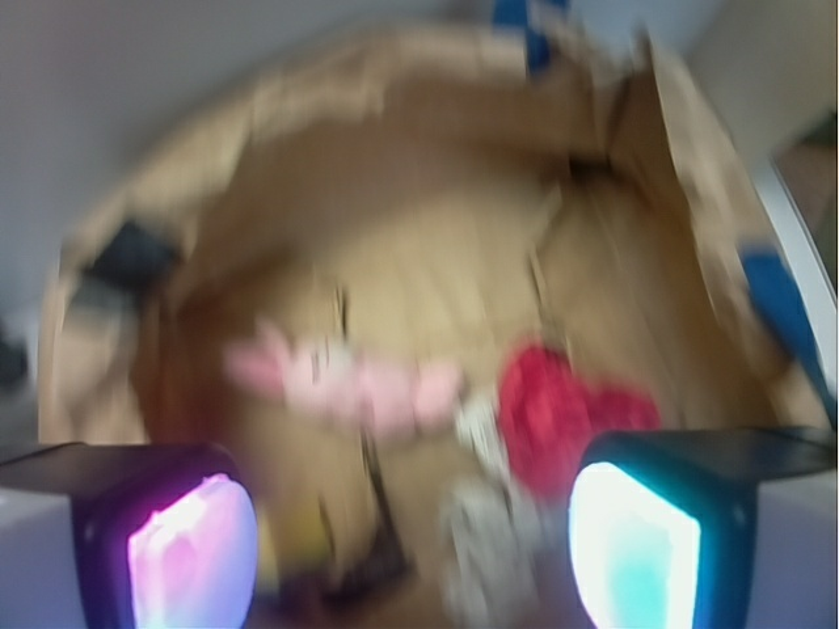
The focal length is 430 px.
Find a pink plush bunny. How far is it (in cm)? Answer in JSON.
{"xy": [383, 396], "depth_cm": 18.5}
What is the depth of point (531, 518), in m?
0.174
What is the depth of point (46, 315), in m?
0.126
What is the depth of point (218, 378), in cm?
22.5
